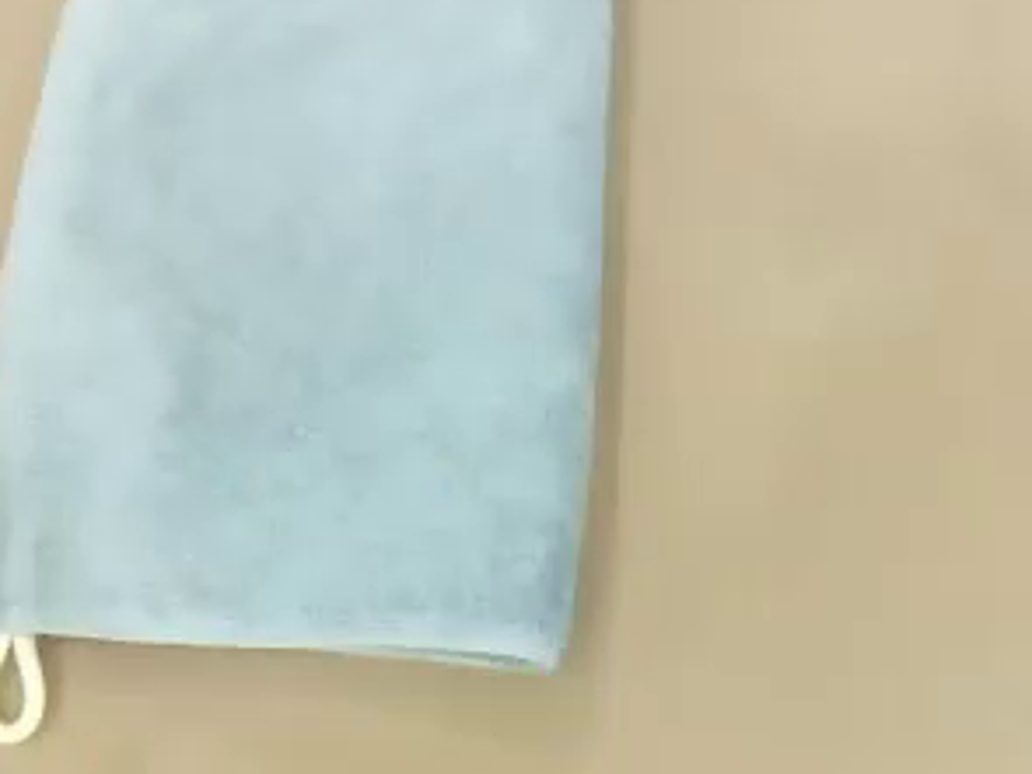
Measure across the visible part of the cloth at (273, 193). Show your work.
True size ~ 18.1 cm
Edges: (22, 183), (599, 208)
Size in pixels = sqrt((599 - 22)**2 + (208 - 183)**2) = 578 px
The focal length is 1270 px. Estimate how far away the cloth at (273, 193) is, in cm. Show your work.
Depth = focal length * true size / size in pixels = 1270 * 18.1 / 578 = 39.8 cm
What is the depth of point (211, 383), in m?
0.365
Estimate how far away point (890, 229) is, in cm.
37.1
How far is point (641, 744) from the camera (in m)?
0.339
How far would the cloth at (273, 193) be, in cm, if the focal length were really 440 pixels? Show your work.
Depth = focal length * true size / size in pixels = 440 * 18.1 / 578 = 13.8 cm
